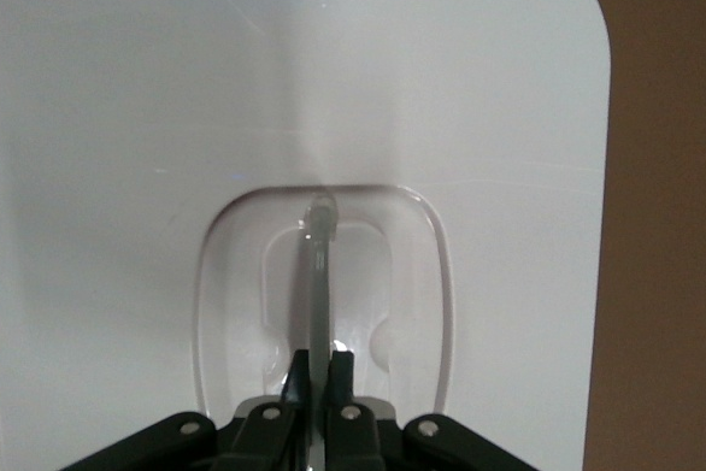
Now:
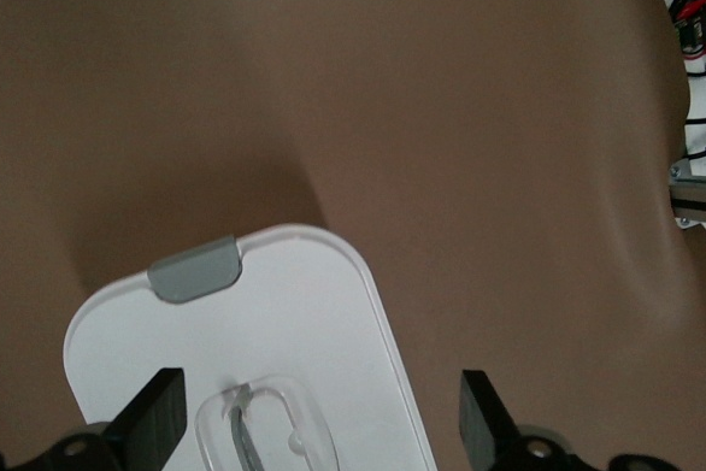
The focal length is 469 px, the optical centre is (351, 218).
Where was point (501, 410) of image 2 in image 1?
on the gripper
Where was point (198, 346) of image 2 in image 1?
[270, 73]
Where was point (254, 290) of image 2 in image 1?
[420, 2]
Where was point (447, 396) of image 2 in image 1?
hidden
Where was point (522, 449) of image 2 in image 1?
on the gripper
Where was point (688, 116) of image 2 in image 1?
out of view
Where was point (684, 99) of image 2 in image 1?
out of view
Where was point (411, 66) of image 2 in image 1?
out of view
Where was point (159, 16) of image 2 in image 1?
out of view
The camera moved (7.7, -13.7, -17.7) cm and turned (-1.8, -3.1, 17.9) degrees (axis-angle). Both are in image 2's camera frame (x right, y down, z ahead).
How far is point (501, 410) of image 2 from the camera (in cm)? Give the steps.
In image 1: it moves with the camera, so can't triangulate
Depth by eye ~ 12.3 cm
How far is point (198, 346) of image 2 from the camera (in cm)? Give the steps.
In image 1: (270, 73)
Lens distortion: small
Corrected for the turn = (270, 73) rotated by (1.8, 3.1, -17.9) degrees = (252, 87)
Shift in y = 87 - 346 = -259 px
Pixels from centre = 87 - 218 = -131 px
Depth = (focal length * move down - pixels from centre * move ahead) / shift = (469 * (-13.7) - (-131) * (-17.7)) / (-259) = (-6425.3 - 2318.7) / (-259) = -8744 / (-259) = 33.8 cm
